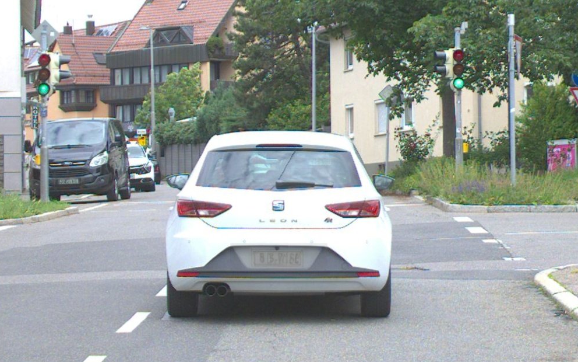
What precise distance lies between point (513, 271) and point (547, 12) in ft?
63.6

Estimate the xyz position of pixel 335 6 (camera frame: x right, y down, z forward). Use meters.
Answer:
(1.09, -4.05, 46.69)

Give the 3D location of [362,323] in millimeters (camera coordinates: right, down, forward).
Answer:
(565, 1080, 15275)

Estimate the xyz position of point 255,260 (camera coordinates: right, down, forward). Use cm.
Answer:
(-23, 55, 1401)

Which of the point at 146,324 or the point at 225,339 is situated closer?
the point at 225,339

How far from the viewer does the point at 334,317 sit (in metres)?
15.8

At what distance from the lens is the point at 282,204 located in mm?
14445

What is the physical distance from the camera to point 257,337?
14.3 meters

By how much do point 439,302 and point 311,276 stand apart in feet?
10.2

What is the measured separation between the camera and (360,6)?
46.3 metres

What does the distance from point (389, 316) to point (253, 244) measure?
1.27 meters

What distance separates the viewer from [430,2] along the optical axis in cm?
4760

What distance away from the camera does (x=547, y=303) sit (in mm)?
16830

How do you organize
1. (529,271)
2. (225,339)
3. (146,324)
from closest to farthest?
(225,339), (146,324), (529,271)

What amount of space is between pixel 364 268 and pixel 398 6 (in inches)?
1284

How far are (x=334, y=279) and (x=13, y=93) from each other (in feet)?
152

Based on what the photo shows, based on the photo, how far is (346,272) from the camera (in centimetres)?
1442

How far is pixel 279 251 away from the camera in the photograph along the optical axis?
46.4ft

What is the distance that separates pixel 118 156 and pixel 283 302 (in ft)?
102

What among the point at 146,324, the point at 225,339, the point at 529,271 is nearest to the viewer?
the point at 225,339

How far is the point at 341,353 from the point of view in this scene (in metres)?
13.4

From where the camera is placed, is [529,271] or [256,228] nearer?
[256,228]
